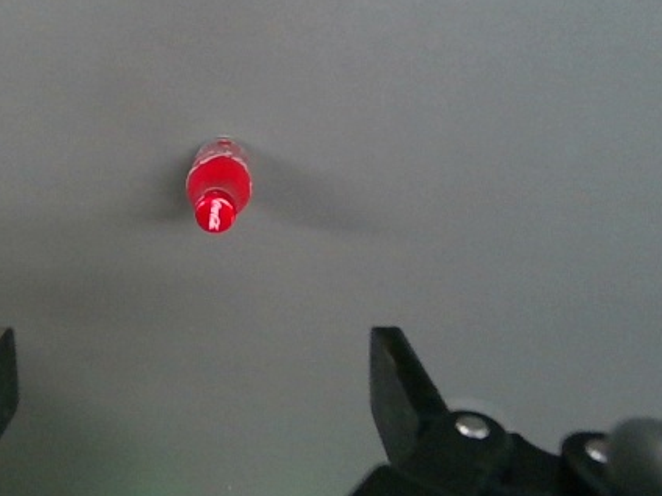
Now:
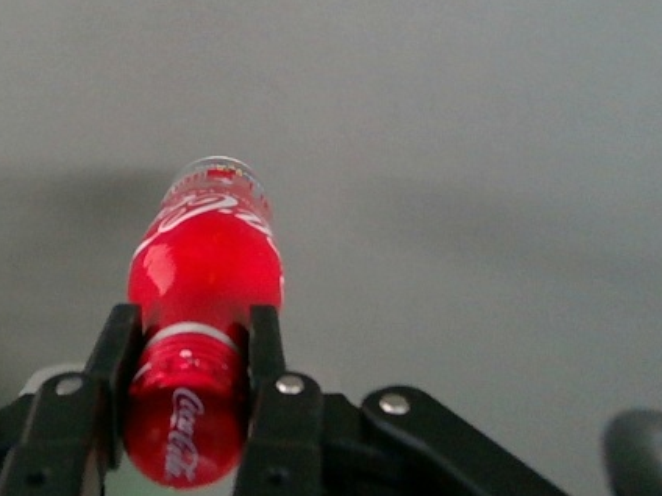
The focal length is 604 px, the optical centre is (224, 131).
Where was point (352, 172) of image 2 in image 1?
[337, 211]
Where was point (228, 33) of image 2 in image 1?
[237, 93]
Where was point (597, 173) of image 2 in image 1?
[541, 217]
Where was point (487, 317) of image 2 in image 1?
[452, 338]
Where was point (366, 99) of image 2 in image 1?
[349, 150]
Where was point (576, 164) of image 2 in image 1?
[524, 208]
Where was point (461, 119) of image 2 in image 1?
[427, 168]
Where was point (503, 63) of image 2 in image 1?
[462, 123]
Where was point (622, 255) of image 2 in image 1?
[564, 286]
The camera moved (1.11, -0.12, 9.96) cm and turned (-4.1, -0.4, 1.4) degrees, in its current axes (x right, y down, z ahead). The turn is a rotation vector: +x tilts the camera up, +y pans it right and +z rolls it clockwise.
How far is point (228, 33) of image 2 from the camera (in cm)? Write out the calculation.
Same point in image 1: (237, 93)
Lens distortion: small
With the camera's turn undone = (237, 93) rotated by (4.1, 0.4, -1.4) degrees = (240, 49)
Parallax in y = 49 − 33 = 16 px
Pixels from centre = 49 − 131 = -82 px
Depth = (focal length × move down − pixels from centre × move ahead) / parallax = (604 × (-0.12) − (-82) × 9.96) / 16 = (-72.48 − (-816.72)) / 16 = 744.24 / 16 = 46.5 cm
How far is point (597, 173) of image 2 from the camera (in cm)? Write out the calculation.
Same point in image 1: (541, 217)
Lens distortion: small
With the camera's turn undone = (541, 217) rotated by (4.1, 0.4, -1.4) degrees = (546, 166)
Parallax in x = 546 − 597 = -51 px
Pixels from centre = 546 − 224 = 322 px
Depth = (focal length × move right − pixels from centre × move ahead) / parallax = (604 × 1.11 − 322 × 9.96) / (-51) = (670.44 − 3207.12) / (-51) = -2536.68 / (-51) = 49.7 cm
